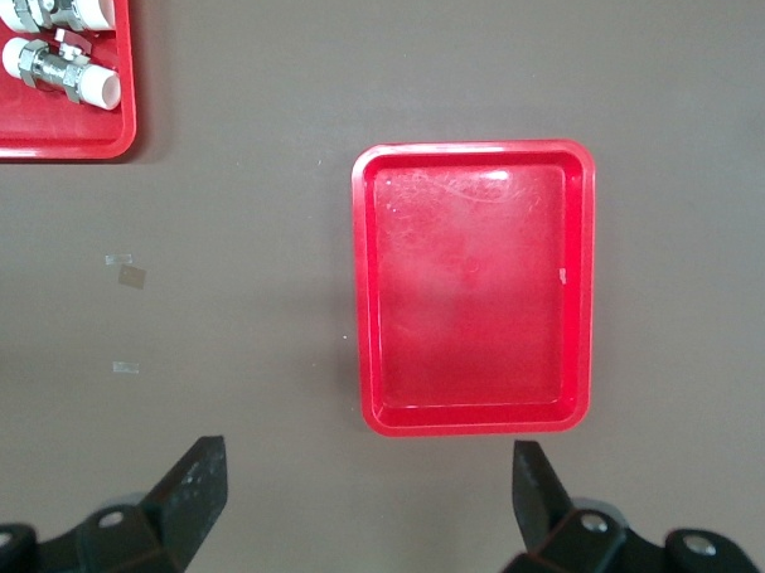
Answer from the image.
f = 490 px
The gripper is lined up with the red tray at (x=474, y=232) once it moves 3.7 in right and 2.3 in up.
Along where the gripper points, the separation between its tips and the red tray at (x=474, y=232) is 16.2 in.
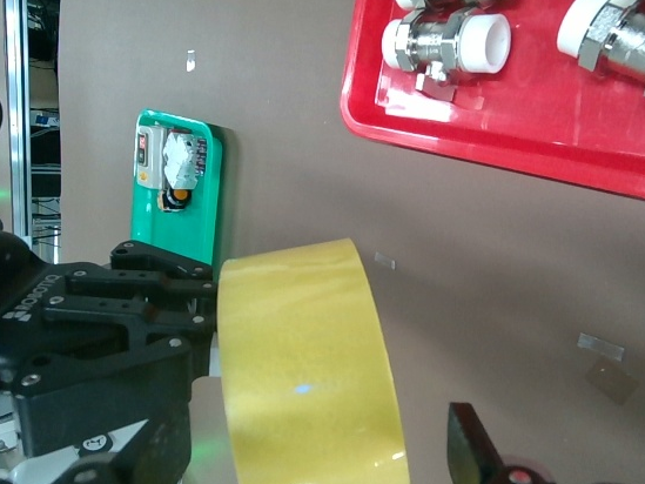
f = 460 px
The gripper is lined up with the red tray at (x=545, y=118) once it moves 6.3 in right and 5.4 in up.
Along where the gripper points, the separation between its tips and the red tray at (x=545, y=118) is 7.8 in.
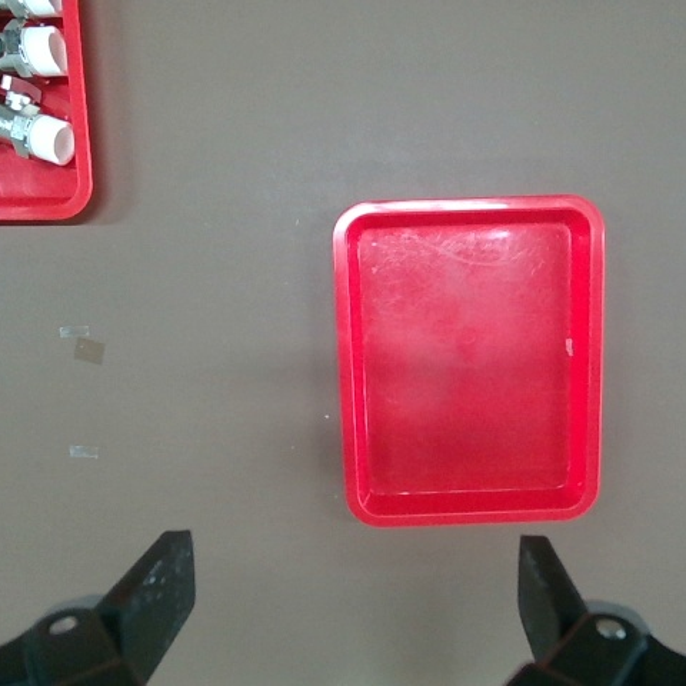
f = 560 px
The gripper is lined up with the red tray at (x=472, y=299) once it moves 3.6 in right and 2.3 in up.
Along where the gripper points, the separation between its tips and the red tray at (x=472, y=299) is 16.6 in.
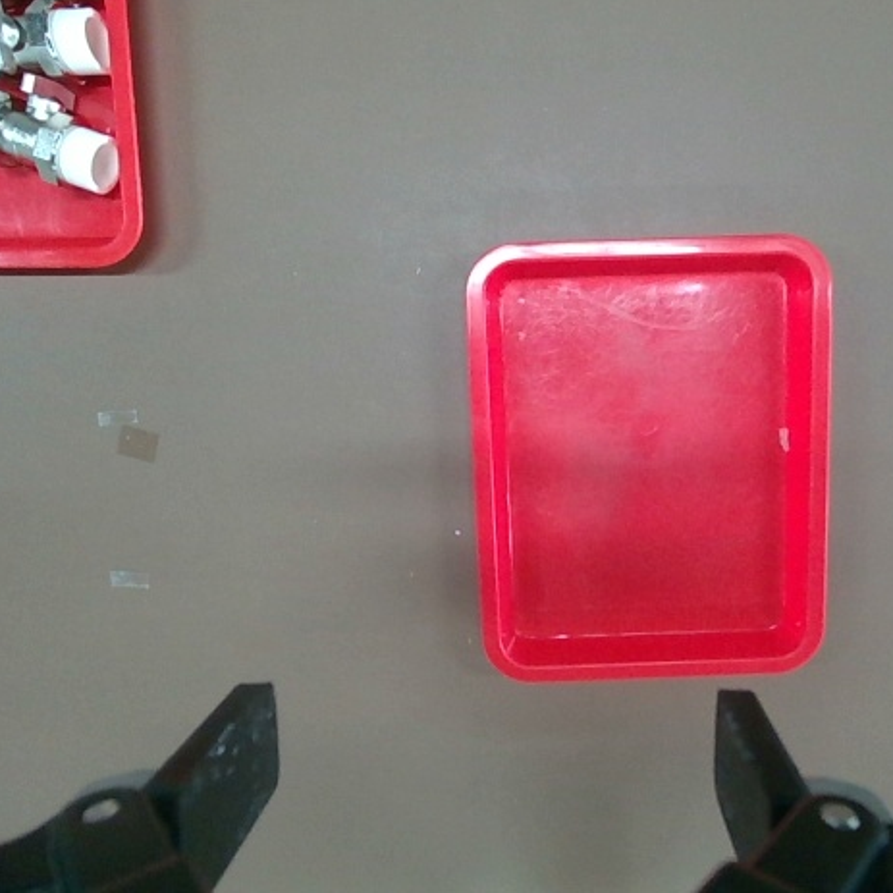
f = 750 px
The gripper is lined up with the red tray at (x=652, y=373) once it moves 3.6 in right and 2.3 in up.
Along where the gripper points, the separation between its tips and the red tray at (x=652, y=373) is 16.6 in.
